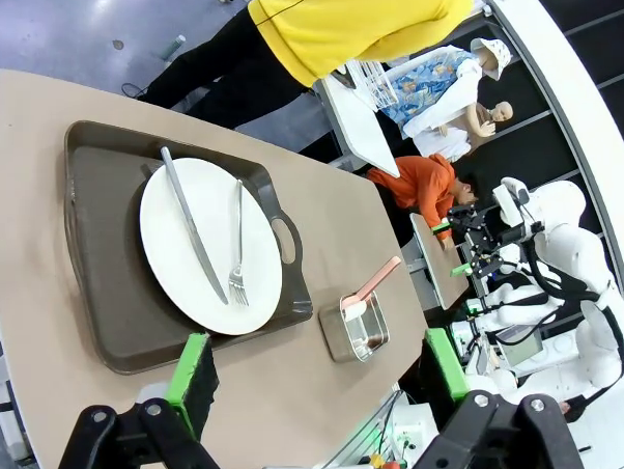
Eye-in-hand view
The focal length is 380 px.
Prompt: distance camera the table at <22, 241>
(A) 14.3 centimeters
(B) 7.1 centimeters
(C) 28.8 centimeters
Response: C

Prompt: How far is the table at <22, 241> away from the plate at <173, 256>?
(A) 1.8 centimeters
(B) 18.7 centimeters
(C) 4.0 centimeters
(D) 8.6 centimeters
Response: B

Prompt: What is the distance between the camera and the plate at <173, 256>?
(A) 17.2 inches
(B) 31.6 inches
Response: A

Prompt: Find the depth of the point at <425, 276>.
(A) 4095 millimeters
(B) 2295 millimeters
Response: B

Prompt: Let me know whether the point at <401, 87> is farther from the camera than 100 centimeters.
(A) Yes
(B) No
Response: A

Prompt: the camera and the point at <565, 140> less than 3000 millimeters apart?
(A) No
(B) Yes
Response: A

